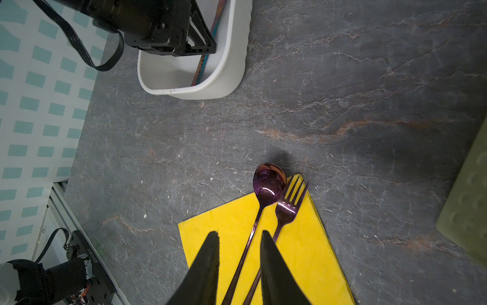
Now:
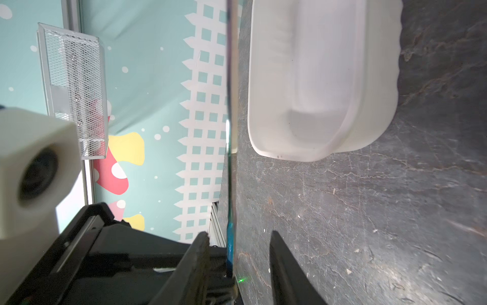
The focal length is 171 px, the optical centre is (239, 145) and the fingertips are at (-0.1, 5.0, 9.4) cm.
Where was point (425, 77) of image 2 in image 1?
[255, 61]
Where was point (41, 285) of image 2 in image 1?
out of view
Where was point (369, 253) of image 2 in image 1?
[223, 161]
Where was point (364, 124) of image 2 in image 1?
[227, 76]
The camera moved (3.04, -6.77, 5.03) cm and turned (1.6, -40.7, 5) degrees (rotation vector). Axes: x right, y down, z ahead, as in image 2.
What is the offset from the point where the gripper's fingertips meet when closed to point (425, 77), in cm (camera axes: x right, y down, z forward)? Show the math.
Same point in image 1: (255, 61)
Lens distortion: small
With the camera's turn undone = (255, 61) rotated by (-1.6, 40.7, -5) degrees = (402, 27)
Parallax in y = 27 - 77 = -50 px
Pixels from centre = 27 - 145 = -118 px
Depth = (focal length * move down - pixels from centre * move ahead) / parallax = (171 * (-6.77) - (-118) * 5.03) / (-50) = (-1157.67 - (-593.54)) / (-50) = -564.13 / (-50) = 11.3 cm
Right of the camera: about 12.4 cm
Down from the camera: about -4.2 cm
Offset = (right, down, depth) - fingertips = (12.4, -4.2, 11.3) - (-0.1, 5.0, 9.4) = (12.5, -9.2, 1.9) cm
Between the fingers? no
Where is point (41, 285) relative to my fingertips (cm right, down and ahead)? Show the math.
Same point in image 1: out of view, so can't triangulate
Depth by eye: about 8.0 cm
Right of the camera: about -9.3 cm
Down from the camera: about 6.1 cm
Offset = (right, down, depth) - fingertips = (-9.3, 6.1, 8.0) - (-0.1, 5.0, 9.4) = (-9.2, 1.1, -1.4) cm
Between the fingers? no
